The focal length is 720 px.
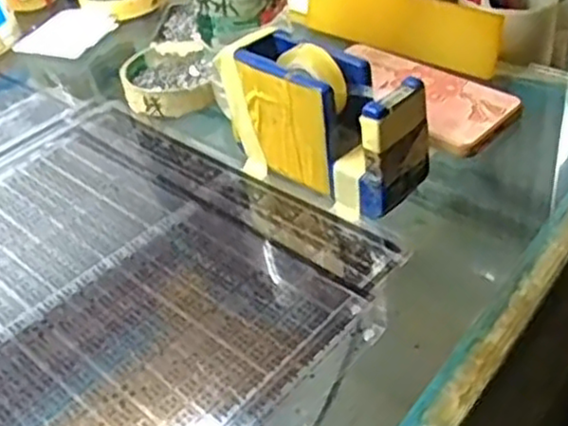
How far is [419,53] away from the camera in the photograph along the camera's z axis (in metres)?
0.606

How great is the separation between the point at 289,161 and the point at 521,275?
0.539ft

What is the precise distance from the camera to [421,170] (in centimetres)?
43.9

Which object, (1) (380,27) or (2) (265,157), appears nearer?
(2) (265,157)

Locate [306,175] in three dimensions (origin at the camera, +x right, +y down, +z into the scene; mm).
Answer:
(15, -24, 466)

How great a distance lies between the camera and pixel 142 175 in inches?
20.01

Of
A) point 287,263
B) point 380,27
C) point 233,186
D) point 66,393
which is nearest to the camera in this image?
point 66,393

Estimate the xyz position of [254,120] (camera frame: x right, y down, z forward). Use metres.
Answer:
(-0.019, -0.061, 0.470)

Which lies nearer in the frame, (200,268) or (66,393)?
(66,393)

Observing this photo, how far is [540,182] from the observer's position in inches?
26.93

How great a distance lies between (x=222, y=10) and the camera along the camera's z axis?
48.3cm

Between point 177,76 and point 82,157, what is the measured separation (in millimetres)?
111

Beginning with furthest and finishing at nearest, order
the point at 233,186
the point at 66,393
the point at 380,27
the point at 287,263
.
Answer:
the point at 380,27
the point at 233,186
the point at 287,263
the point at 66,393

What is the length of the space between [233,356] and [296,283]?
58 mm

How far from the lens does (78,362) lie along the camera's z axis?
38.3cm

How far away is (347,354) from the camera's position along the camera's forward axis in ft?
1.190

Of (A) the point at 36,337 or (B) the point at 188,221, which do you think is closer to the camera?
(A) the point at 36,337

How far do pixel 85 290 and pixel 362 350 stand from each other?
16.5 centimetres

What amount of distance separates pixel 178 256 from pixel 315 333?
0.105 m

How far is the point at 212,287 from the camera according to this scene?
411mm

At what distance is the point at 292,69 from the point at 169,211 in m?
0.121

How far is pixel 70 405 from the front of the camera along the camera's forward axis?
1.187 feet

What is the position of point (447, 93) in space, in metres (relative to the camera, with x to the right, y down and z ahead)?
(0.123, -0.090, 0.529)
